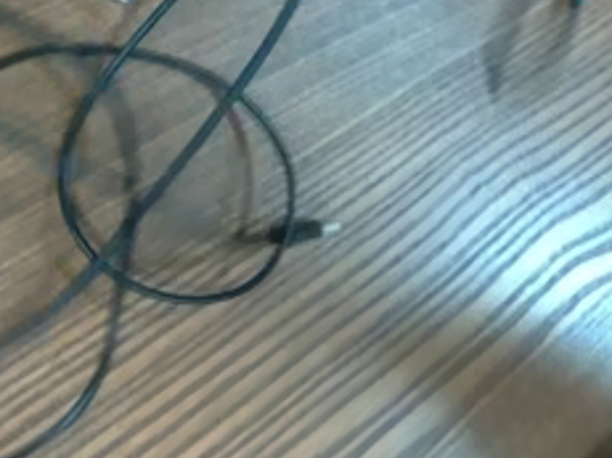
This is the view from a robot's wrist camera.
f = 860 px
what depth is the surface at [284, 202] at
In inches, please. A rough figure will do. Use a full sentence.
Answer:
In this image, the depth of the surface at [284, 202] is roughly 14 inches.
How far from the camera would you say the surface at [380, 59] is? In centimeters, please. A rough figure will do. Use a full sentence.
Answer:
The surface at [380, 59] has a depth from the camera of 39 centimeters.
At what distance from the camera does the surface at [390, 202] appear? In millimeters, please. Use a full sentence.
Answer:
The surface at [390, 202] sits 392 millimeters from the camera.
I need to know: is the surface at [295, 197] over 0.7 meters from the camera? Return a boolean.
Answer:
False
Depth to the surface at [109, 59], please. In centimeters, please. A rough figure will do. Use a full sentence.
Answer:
The camera is separated from the surface at [109, 59] by 33 centimeters.
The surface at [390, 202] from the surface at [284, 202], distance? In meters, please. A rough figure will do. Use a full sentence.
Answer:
Taking depth into account, the surface at [390, 202] and the surface at [284, 202] are 0.05 meters apart.
